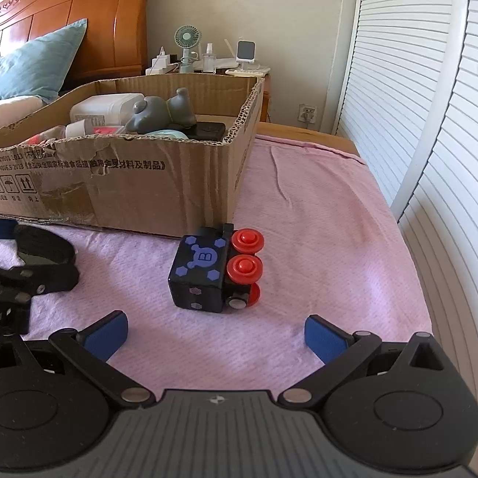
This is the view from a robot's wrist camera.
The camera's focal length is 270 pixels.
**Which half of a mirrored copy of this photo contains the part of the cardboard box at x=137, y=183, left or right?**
Right

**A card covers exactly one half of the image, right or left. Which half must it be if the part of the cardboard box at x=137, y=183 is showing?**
Right

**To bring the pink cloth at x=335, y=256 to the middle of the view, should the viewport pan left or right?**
Right

